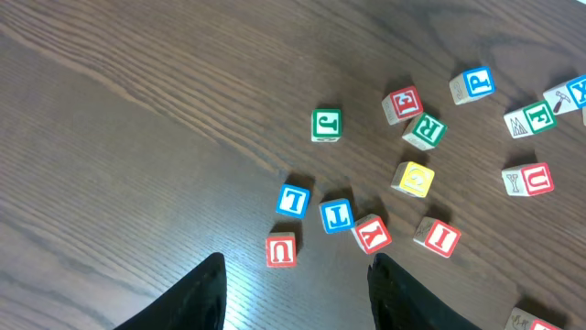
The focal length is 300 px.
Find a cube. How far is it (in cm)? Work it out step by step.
Location: (472, 83)
Edges: (467, 70), (476, 99)
Apparent span = √((476 - 467)² + (99 - 70)²) = 30 px
True span ≈ 3.3 cm
Depth = focal length · true span / apparent span = 300 · 3.3 / 30 = 33.0 cm
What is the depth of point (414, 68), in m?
0.352
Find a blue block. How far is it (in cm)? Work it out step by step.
Location: (294, 196)
Edges: (278, 197), (307, 205)
Apparent span = √((307 - 278)² + (205 - 197)²) = 30 px
True span ≈ 3.0 cm
Depth = focal length · true span / apparent span = 300 · 3.0 / 30 = 30.0 cm
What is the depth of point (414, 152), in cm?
34.4
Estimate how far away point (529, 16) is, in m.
0.356
